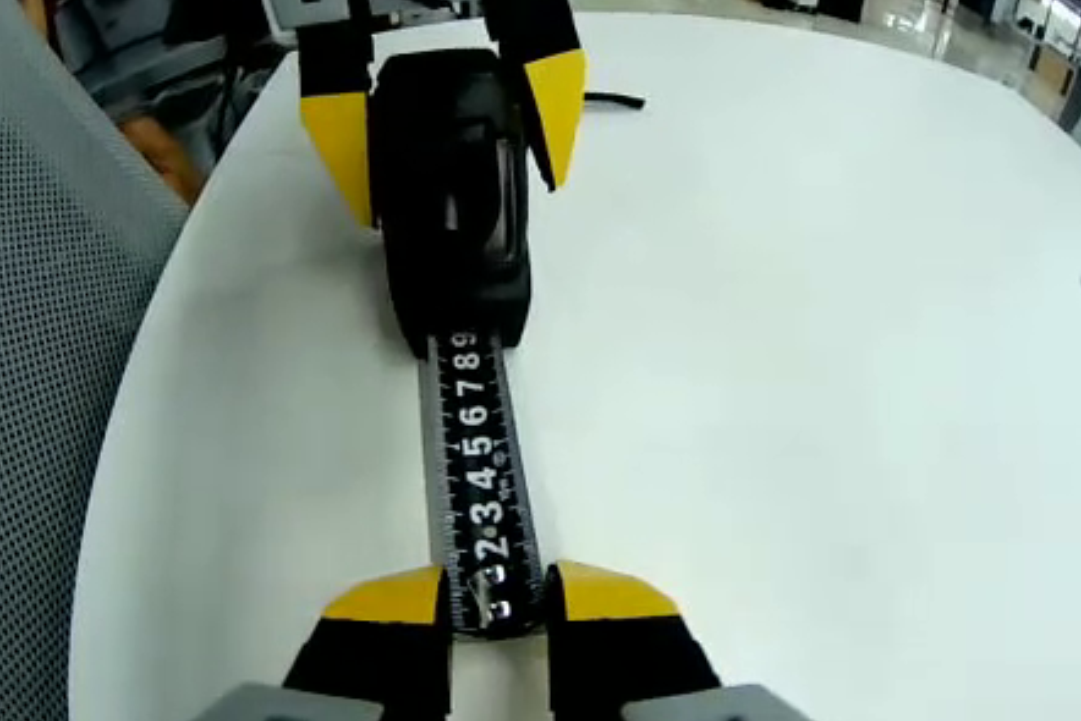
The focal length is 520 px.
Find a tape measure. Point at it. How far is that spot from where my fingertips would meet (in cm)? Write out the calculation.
Where the fingertips would meet: pixel (521, 559), depth ≈ 12.5 cm
Tape measure: pixel (478, 490), depth ≈ 13.1 cm
Forward = object depth − fingertip depth = 13.1 − 12.5 = 0.6 cm
Right of the fingertips ≈ -1.1 cm
Down from the fingertips ≈ -1.8 cm
Total distance = √(forward² + right² + down²) = √(0.6² + (-1.1)² + (-1.8)²) = 2.2 cm
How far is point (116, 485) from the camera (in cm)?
14.0
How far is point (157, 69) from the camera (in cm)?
87.6
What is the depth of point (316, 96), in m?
0.141
